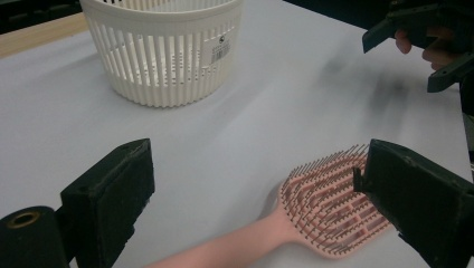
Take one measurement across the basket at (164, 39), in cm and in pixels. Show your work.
Actual span ≈ 12.9 cm
Opposite edges: (100, 53), (233, 53)
Apparent span = 233 - 100 = 133 px
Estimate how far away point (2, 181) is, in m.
0.18
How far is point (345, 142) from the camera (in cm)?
26.5
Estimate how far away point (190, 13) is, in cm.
18.6
